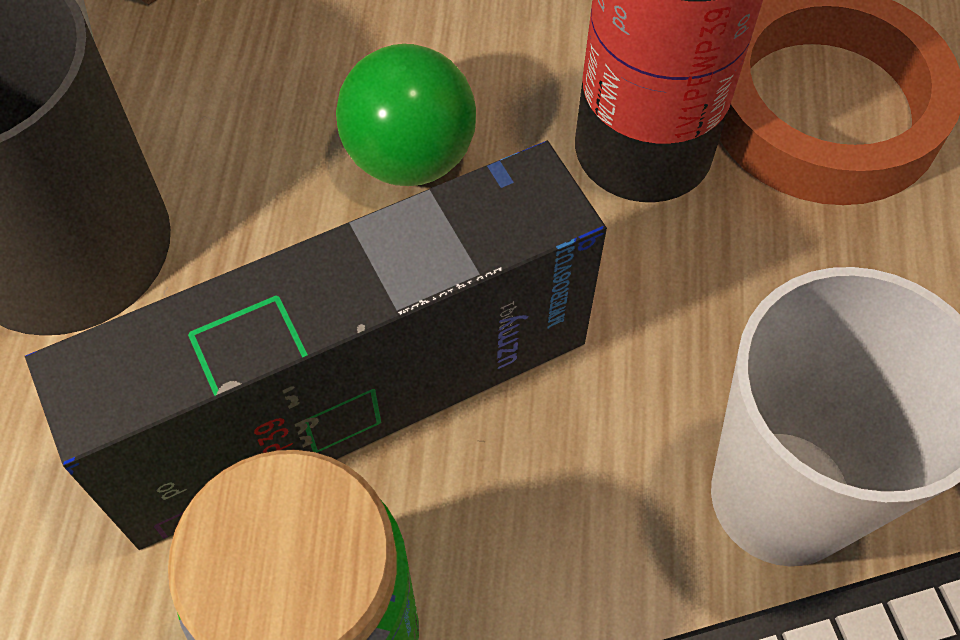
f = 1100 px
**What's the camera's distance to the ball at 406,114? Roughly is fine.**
42 cm

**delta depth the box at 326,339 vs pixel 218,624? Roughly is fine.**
5 cm

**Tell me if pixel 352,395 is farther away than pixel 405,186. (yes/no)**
No

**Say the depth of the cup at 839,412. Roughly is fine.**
39 cm

